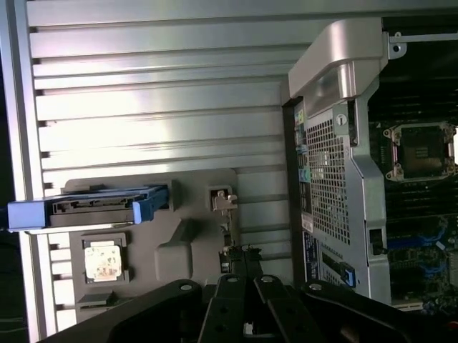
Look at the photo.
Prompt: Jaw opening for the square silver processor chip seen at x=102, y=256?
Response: Roughly 4.3 cm.

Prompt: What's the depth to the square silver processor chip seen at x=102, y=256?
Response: Roughly 34.1 cm.

